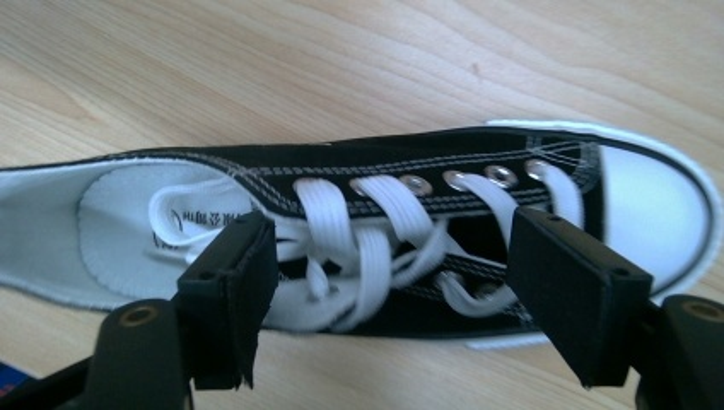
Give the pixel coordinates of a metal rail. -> can't see any metal rail
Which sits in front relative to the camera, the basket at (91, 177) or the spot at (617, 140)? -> can't see any basket
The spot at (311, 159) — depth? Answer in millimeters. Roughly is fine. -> 126
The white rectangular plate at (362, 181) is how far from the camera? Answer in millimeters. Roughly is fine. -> white rectangular plate not found
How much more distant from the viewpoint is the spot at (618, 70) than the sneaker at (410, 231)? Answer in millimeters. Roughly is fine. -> 61
